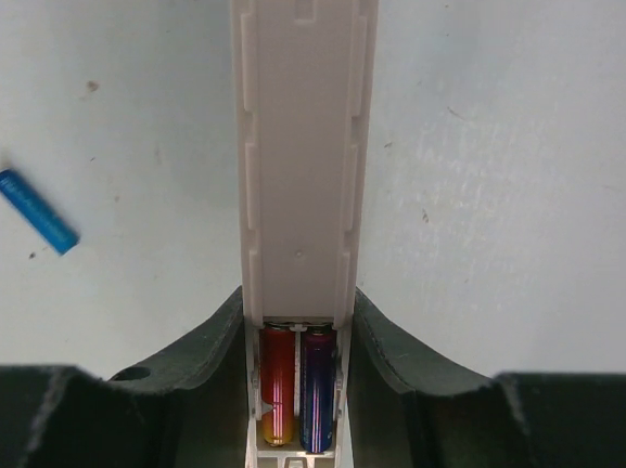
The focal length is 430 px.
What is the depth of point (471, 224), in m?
0.17
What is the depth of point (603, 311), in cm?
18.0
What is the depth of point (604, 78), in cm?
14.6
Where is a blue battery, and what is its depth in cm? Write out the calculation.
Location: (9, 182)
Edges: (0, 173), (71, 248)
Apparent span = √((71 − 0)² + (248 − 173)²) = 103 px
Real span ≈ 4.4 cm
Distance from the camera = focal length × real span / apparent span = 430 × 4.4 / 103 = 18.4 cm
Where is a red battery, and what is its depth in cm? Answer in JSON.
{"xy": [277, 342], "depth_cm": 11.8}
